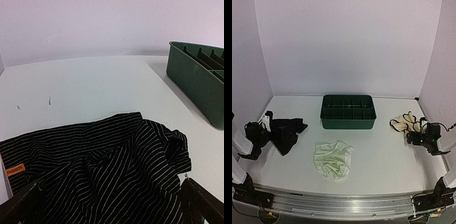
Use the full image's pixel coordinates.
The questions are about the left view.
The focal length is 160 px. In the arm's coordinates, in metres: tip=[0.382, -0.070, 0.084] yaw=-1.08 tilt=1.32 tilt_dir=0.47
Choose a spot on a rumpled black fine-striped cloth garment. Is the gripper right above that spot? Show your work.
Rumpled black fine-striped cloth garment: pixel (100, 173)
Where the gripper would land: (108, 211)
Offset right in the picture ≈ -0.011 m
Offset up in the picture ≈ 0.041 m
Picture right, in the arm's axes = (cos(yaw), sin(yaw)) = (cos(-1.08), sin(-1.08)) = (0.471, -0.882)
Picture up, in the arm's axes = (-sin(yaw), cos(yaw)) = (0.882, 0.471)
Move = offset right × picture right + offset up × picture up = -0.011 × (0.471, -0.882) + 0.041 × (0.882, 0.471) = (0.031, 0.029) m
New position = tip + move = (0.382, -0.070) + (0.031, 0.029) = (0.413, -0.041) m
Distance to move = √(0.031² + 0.029²) = 0.042 m
Lined up (within 0.02 m)? 0.042 ≥ 0.02, so no
